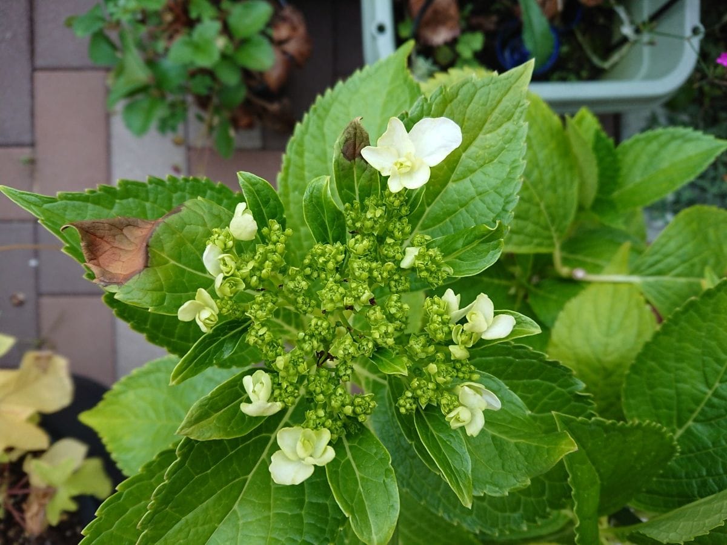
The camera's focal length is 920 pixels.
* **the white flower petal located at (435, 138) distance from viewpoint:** 41.9 cm
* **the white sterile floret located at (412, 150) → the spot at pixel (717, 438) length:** 25.8 cm
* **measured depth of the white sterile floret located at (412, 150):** 41.5 cm
